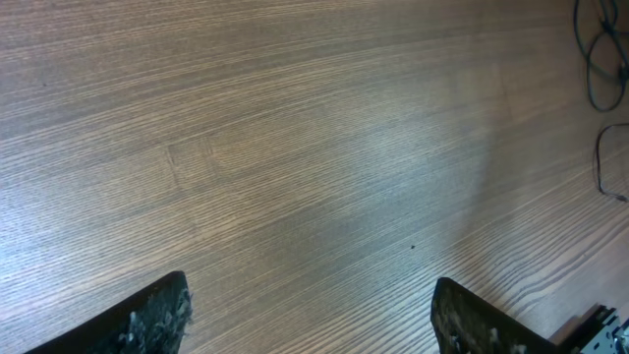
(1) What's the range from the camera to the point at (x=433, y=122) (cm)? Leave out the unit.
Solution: 42.3
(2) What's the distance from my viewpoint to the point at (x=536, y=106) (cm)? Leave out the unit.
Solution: 51.3
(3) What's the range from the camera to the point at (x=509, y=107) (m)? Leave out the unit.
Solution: 0.487
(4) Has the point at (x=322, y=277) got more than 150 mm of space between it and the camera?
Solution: Yes.
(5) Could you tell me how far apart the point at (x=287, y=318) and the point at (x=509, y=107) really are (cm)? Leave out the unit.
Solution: 44.4
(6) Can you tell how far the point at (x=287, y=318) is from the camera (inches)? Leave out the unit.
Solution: 12.8
